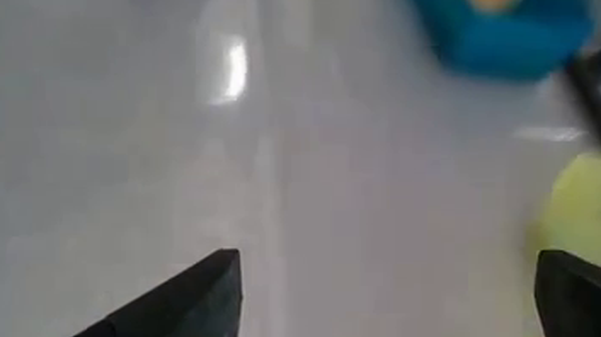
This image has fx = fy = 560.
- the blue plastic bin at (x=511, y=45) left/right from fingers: 141 millimeters right
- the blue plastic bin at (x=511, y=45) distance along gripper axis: 375 millimeters
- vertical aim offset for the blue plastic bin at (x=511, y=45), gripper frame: 5 millimeters up
